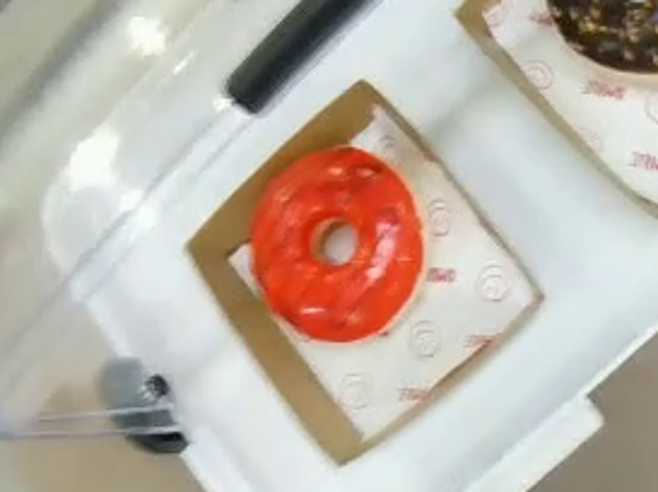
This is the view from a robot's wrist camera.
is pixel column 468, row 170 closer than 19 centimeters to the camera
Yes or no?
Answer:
no
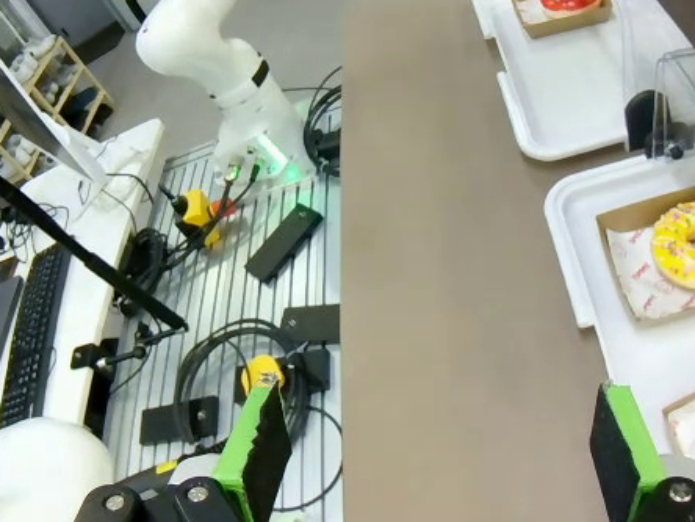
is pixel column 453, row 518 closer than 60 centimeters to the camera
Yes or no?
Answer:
yes
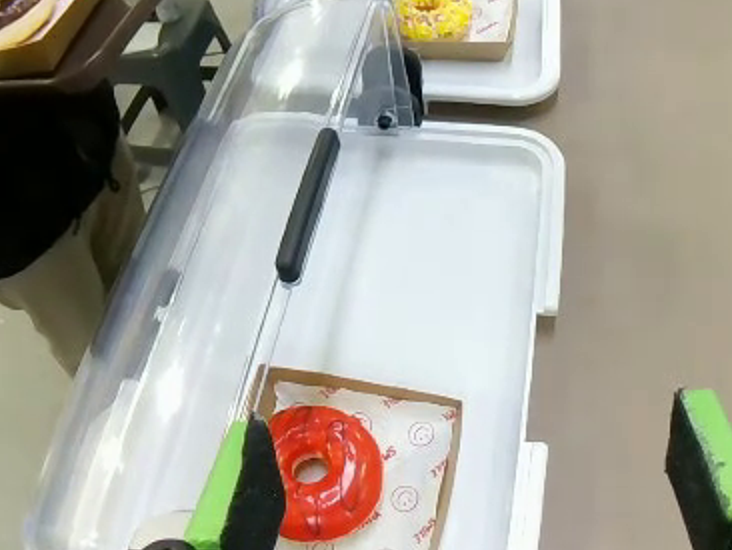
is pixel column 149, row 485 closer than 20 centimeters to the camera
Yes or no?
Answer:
no
